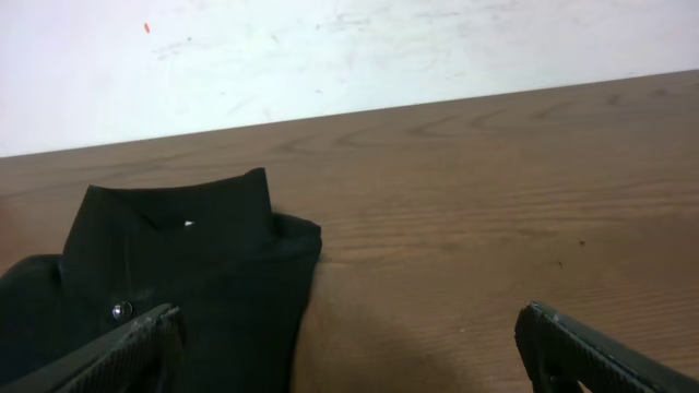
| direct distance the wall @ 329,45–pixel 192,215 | 353 mm |
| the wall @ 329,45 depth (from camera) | 549 mm |
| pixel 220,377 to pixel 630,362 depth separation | 154 mm |
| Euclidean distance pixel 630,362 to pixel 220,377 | 218 mm |
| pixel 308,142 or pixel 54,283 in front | Pixel 54,283 |
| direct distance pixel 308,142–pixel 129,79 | 294 mm |
